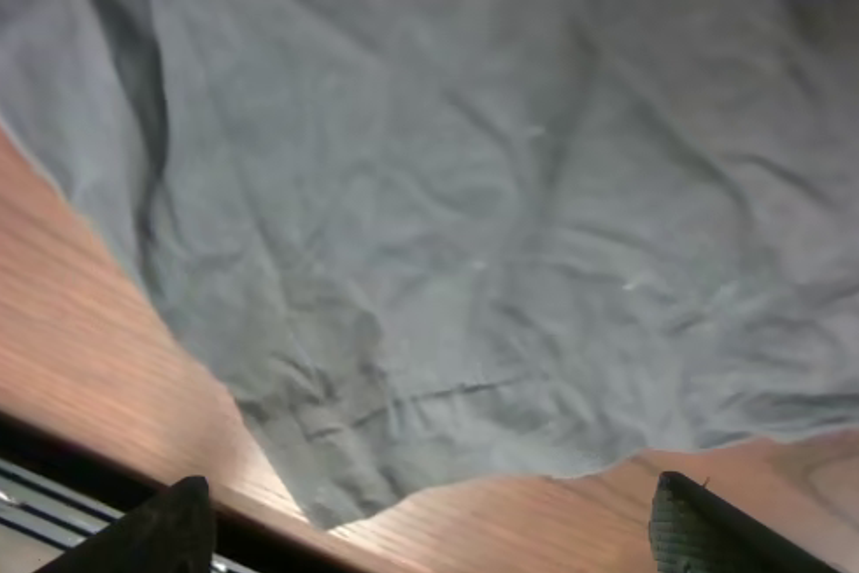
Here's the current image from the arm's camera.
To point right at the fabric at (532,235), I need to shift 35mm to the right and 14mm up.
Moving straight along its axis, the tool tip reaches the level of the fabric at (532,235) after 119mm.
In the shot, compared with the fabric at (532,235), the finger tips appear lower.
